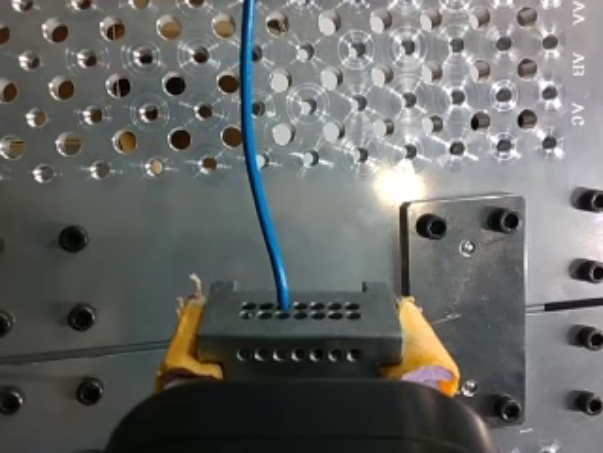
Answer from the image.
the depth at the grey connector seen at x=298, y=321? Use centimetres.
Answer: 10.7 cm
How far off is the surface at x=404, y=51 from whoever took this picture? Use centimetres.
Answer: 22.5 cm
How far off is the perforated table seen at x=31, y=255 from whoever took this picture? Use centimetres.
Answer: 21.2 cm
Please report the distance between the lens and the surface at x=76, y=138. Use centimetres.
Answer: 21.1 cm
How far away from the viewer does the surface at x=472, y=51 sit? Use centimetres.
Answer: 22.9 cm
What is the true 3D distance from the surface at x=100, y=231 to the surface at x=404, y=51? Use centimetres.
Answer: 13.6 cm
